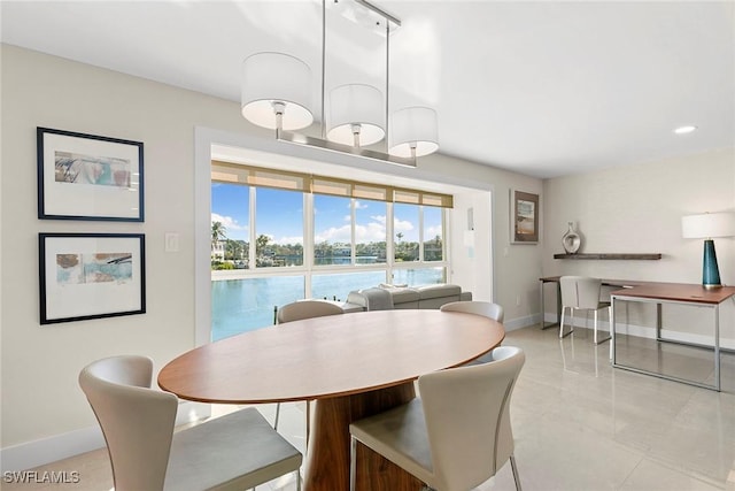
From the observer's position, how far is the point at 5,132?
1.82m

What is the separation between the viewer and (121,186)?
83.7 inches

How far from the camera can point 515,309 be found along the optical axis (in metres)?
4.96

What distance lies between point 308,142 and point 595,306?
13.3 ft

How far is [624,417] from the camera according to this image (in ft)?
7.74

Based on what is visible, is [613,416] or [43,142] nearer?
[43,142]

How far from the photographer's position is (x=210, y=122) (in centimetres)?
246

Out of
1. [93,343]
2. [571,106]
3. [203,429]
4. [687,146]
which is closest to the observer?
[203,429]

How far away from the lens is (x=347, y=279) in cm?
480

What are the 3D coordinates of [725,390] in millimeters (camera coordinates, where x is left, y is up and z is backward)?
(-2920, -1181, -2779)

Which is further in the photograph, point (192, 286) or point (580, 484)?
point (192, 286)

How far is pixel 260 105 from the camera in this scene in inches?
58.7

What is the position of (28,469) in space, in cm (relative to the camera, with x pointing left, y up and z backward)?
(185, -122, -185)

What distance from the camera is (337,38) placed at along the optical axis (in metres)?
1.79

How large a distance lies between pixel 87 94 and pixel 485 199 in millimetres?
4302

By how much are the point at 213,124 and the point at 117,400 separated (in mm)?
2096

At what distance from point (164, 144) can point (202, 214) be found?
51cm

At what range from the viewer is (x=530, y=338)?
4.44 m

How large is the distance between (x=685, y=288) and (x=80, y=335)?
5308 mm

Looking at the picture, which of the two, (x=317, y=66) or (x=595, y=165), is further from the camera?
(x=595, y=165)

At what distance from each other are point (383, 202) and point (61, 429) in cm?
420

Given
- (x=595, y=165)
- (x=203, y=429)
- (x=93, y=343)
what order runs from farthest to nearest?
(x=595, y=165), (x=93, y=343), (x=203, y=429)

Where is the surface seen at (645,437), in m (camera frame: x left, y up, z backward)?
(-1.73, -1.19, -2.12)
